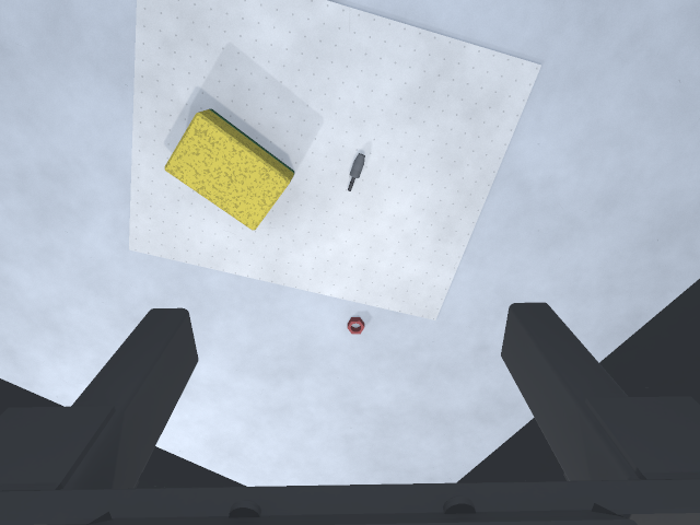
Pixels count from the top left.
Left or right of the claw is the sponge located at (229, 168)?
left
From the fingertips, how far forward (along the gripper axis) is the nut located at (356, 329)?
approximately 26.1 centimeters
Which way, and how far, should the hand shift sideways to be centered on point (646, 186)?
right: 27.2 centimeters
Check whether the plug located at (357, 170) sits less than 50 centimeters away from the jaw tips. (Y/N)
Y
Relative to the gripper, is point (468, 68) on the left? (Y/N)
N
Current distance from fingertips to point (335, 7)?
approximately 28.6 centimeters
